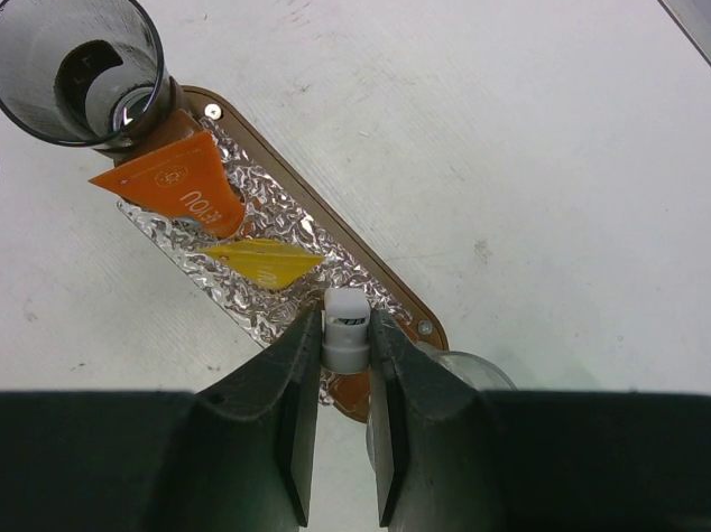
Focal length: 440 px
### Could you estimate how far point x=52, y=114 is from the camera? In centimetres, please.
around 23.5 centimetres

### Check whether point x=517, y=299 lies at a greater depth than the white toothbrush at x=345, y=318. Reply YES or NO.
YES

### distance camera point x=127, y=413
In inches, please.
around 1.3 inches

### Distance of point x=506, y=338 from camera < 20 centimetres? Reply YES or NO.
NO

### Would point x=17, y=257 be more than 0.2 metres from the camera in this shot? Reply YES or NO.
YES

